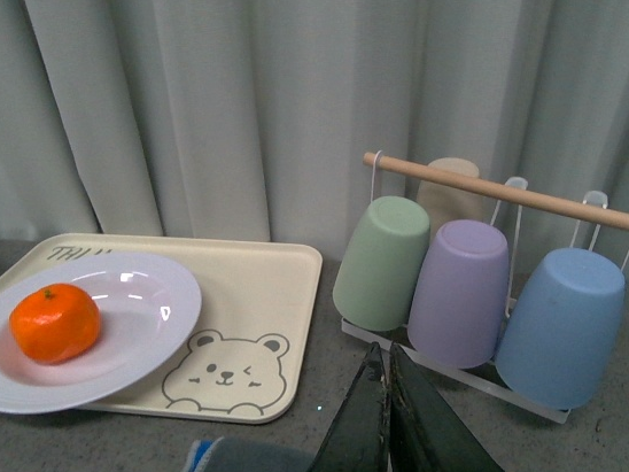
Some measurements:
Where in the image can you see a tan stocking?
This photo doesn't show any tan stocking.
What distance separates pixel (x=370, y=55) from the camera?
46.1 cm
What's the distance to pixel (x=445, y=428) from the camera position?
7.1 cm
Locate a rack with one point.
(x=507, y=194)
